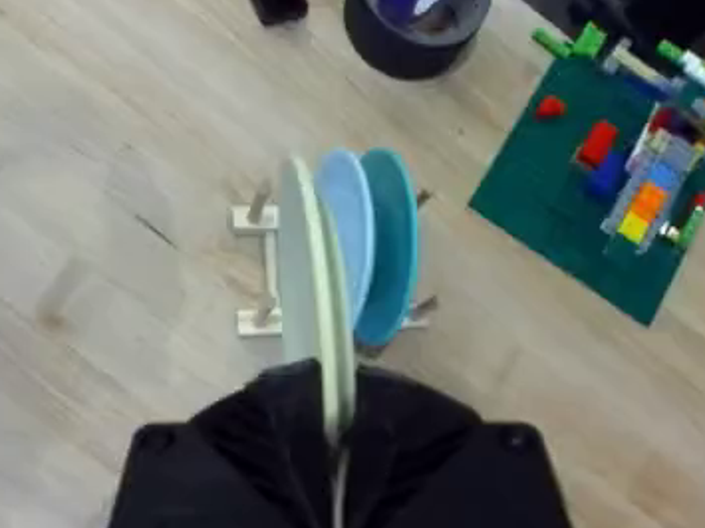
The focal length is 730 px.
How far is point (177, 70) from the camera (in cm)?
48.7
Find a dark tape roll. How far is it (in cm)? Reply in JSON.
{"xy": [416, 50], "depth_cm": 48.3}
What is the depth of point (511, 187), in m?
0.523
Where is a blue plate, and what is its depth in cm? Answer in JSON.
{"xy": [390, 296], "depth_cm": 39.7}
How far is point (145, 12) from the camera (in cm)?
48.9
